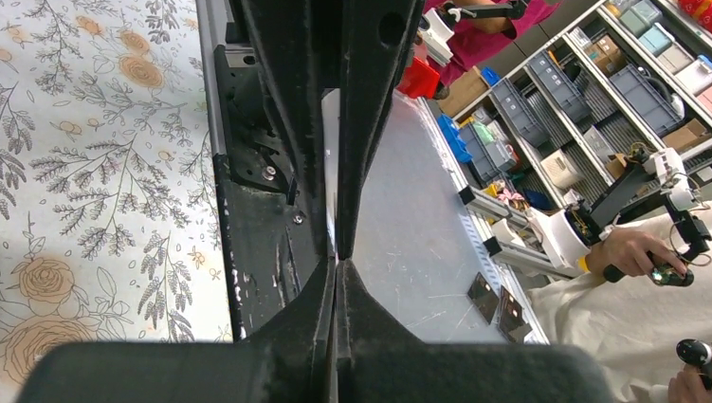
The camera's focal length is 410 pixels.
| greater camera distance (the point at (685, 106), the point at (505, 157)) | the point at (505, 157) |
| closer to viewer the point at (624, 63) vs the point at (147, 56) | the point at (147, 56) |
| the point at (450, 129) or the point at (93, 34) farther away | the point at (450, 129) |
